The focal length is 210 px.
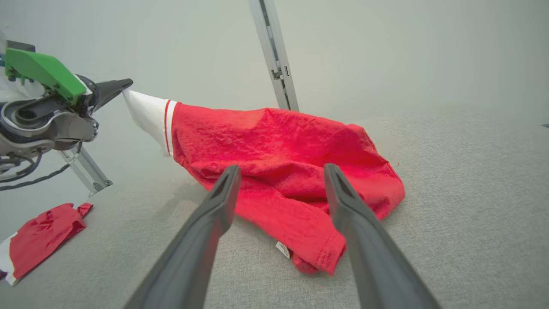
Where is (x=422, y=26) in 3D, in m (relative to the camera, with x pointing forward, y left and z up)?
(0.660, -0.476, 0.409)

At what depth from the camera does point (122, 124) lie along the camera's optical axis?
3.041ft

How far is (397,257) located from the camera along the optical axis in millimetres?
61

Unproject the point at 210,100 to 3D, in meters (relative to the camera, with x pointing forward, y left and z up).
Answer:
(0.849, 0.255, 0.214)

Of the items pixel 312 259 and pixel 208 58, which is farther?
pixel 208 58

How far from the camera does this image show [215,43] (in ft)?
2.465

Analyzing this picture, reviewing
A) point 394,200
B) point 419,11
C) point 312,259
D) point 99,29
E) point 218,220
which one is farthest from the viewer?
point 99,29

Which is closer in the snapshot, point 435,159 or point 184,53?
point 435,159

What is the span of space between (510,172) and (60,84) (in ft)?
1.794

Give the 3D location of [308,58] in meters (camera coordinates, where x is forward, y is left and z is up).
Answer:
(0.744, -0.120, 0.336)

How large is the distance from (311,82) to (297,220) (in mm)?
643

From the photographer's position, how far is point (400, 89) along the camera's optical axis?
757mm

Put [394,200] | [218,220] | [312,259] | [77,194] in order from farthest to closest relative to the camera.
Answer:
[77,194] > [394,200] > [312,259] > [218,220]

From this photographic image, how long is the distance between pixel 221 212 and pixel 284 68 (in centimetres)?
76.6

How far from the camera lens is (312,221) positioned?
0.242 metres

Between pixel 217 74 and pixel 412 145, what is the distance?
2.285ft

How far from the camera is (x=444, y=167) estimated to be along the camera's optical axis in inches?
11.40

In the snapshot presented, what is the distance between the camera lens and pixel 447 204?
240 mm

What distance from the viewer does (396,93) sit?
2.514ft

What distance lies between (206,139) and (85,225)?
35.9cm

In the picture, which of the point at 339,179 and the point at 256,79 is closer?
the point at 339,179

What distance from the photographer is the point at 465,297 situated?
16.9cm

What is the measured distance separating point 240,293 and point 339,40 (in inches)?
30.04
